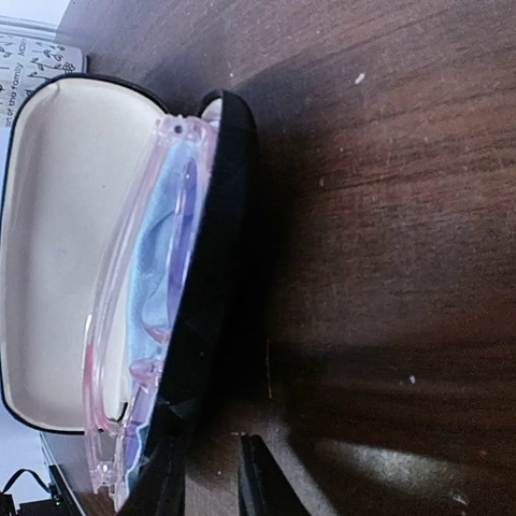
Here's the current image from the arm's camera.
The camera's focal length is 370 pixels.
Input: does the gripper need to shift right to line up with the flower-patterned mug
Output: no
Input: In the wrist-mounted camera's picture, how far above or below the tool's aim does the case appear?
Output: 0.057 meters up
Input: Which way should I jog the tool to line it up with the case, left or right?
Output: left
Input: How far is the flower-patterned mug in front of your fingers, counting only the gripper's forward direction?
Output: roughly 0.222 meters
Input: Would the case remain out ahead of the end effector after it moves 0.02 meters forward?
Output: yes
